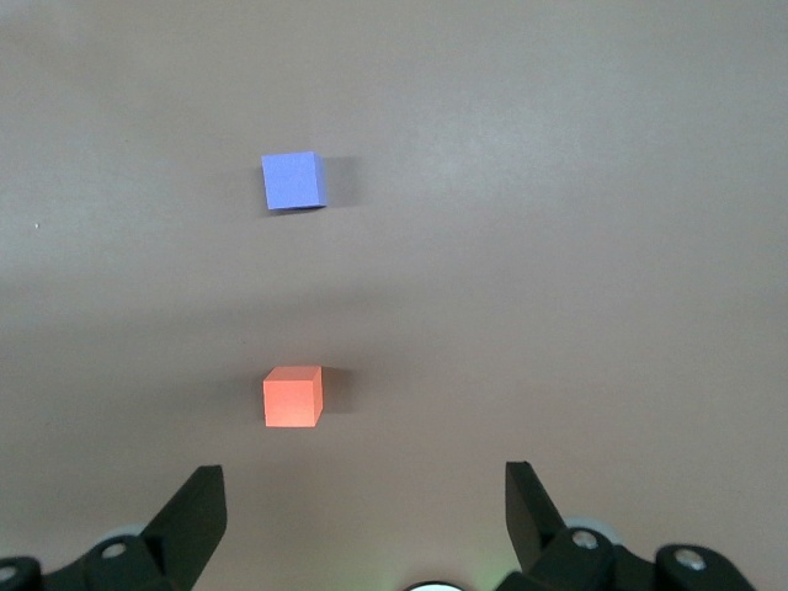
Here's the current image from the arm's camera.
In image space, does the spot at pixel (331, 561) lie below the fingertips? Yes.
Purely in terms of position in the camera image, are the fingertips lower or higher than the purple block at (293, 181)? Lower.
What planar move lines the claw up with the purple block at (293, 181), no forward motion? 10 cm to the left and 15 cm up.
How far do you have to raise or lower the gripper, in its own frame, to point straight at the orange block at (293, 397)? 11 cm down.
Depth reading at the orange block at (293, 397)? 58 cm.
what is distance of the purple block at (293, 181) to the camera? 54 cm.
